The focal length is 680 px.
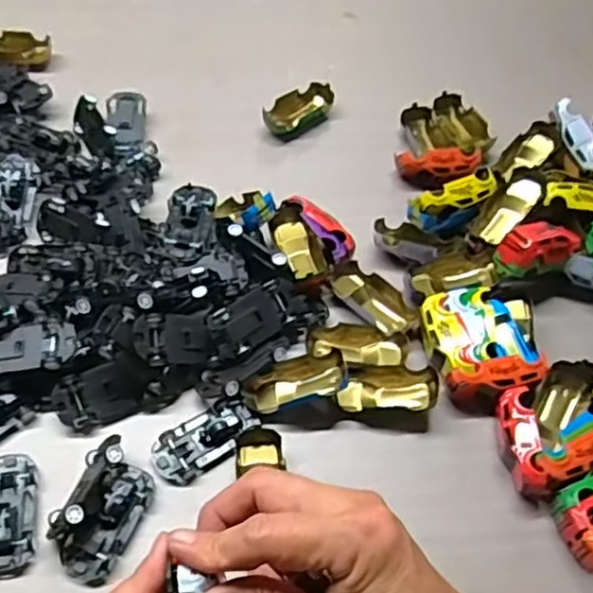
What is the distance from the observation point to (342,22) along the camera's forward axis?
2.207ft

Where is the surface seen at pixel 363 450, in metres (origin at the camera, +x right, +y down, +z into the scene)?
(0.041, 0.095, 0.412)

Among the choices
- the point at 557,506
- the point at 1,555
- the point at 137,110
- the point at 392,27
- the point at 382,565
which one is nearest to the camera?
the point at 382,565

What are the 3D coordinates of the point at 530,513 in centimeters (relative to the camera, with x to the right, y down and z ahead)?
(13.7, 12.8, 39.7)

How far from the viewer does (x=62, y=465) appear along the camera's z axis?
386mm

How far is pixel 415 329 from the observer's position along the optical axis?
1.524 feet

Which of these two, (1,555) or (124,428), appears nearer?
(1,555)

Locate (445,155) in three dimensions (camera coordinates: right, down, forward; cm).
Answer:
(11.3, -10.5, 53.8)

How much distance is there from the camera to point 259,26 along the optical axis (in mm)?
657

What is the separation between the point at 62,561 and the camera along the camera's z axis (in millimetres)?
348

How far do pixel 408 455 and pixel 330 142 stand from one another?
0.278 m

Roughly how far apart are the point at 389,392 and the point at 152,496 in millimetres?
162

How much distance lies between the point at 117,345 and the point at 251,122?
266mm

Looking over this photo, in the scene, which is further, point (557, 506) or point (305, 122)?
point (305, 122)

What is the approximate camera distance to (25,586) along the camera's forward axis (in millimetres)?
344

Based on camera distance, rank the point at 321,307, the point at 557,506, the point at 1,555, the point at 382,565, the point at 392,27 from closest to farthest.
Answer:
the point at 382,565, the point at 1,555, the point at 557,506, the point at 321,307, the point at 392,27

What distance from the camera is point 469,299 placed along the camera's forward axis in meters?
0.452

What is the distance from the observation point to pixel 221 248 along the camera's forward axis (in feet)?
1.552

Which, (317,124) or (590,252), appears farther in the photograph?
(317,124)

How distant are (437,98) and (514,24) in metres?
0.145

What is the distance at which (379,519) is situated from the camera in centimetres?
25.7

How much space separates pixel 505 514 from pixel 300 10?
0.500 metres

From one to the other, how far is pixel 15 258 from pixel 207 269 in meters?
0.132
